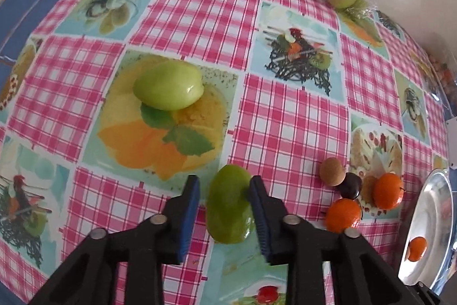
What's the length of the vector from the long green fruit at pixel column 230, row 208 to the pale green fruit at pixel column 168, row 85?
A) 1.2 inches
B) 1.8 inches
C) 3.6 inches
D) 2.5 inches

C

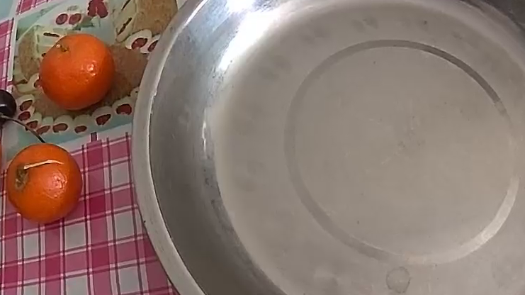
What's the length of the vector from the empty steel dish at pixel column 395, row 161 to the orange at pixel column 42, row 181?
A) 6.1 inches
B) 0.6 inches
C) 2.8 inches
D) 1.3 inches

A

